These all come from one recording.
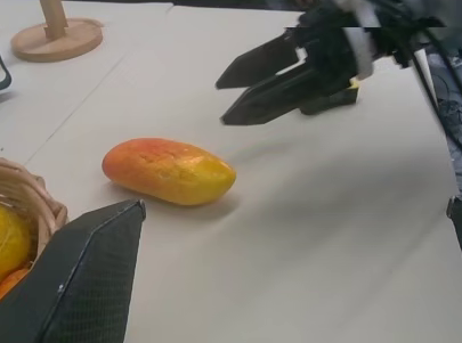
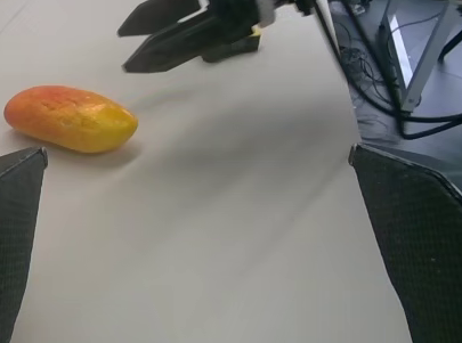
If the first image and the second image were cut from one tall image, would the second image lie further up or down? Down
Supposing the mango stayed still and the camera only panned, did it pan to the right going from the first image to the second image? Yes
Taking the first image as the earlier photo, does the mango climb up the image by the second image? Yes
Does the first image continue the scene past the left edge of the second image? Yes
